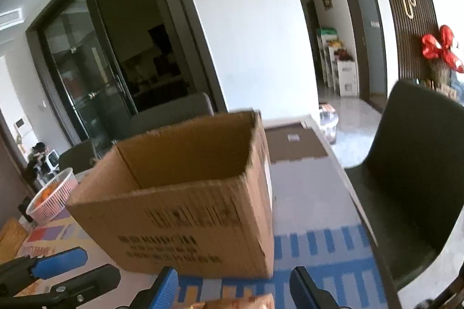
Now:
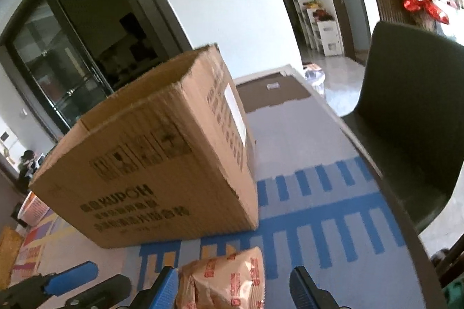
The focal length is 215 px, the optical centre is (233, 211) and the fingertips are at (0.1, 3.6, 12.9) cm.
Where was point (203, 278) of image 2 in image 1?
out of view
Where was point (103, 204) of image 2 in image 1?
[144, 241]
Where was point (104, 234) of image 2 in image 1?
[132, 260]
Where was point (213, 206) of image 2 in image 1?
[243, 260]
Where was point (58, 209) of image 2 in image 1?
[92, 232]
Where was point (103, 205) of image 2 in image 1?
[144, 241]
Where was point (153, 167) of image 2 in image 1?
[205, 228]
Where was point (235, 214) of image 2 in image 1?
[258, 266]
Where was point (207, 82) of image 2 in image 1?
[258, 165]
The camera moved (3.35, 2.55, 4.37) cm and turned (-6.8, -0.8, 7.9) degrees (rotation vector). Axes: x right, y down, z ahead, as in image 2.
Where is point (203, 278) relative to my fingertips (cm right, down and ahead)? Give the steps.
In image 1: out of view, so can't triangulate
Estimated depth ≈ 15.0 cm
Right of the camera ≈ -2.2 cm
Down from the camera ≈ 4.9 cm
Offset = (right, down, depth) − fingertips = (-2.2, 4.9, 15.0) − (0.1, 3.6, 12.9) = (-2.3, 1.3, 2.1) cm
Would closing now pinch that exact spot? no
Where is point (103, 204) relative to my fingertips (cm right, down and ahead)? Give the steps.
In image 1: (144, 241)
Lens distortion: too large to triangulate
Estimated depth ≈ 17.5 cm
Right of the camera ≈ -12.3 cm
Down from the camera ≈ -0.7 cm
Offset = (right, down, depth) − fingertips = (-12.3, -0.7, 17.5) − (0.1, 3.6, 12.9) = (-12.4, -4.3, 4.6) cm
Would closing now pinch that exact spot? no
